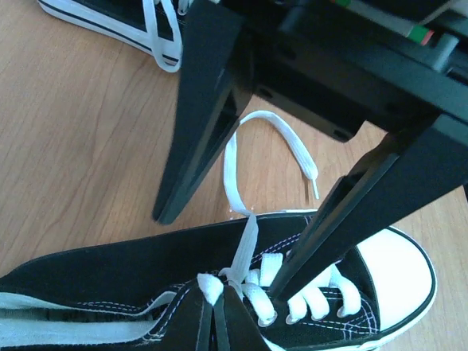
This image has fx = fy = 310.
- Work out how far the gripper fingertips are from the toe cap. A rough figure will do.
- 140 mm
